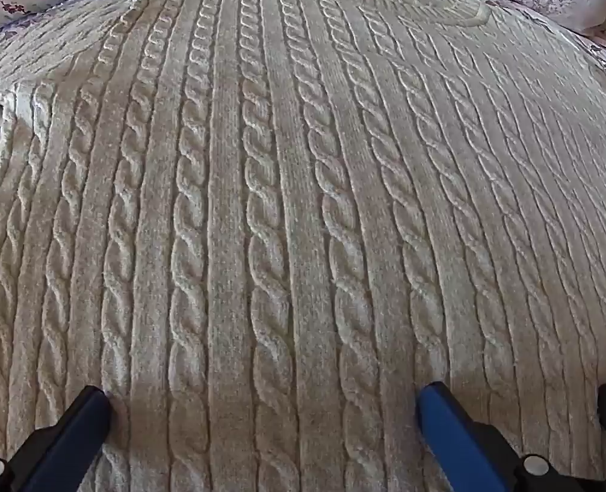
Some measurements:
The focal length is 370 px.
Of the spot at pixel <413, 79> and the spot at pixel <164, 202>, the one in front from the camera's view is the spot at pixel <164, 202>.
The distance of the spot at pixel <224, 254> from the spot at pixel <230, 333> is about 0.027 m.
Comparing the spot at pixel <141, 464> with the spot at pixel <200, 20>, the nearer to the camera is the spot at pixel <141, 464>.
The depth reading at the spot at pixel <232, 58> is 0.180 m.
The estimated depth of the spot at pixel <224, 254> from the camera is 0.122 m.
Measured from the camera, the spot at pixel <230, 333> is 0.109 m away.
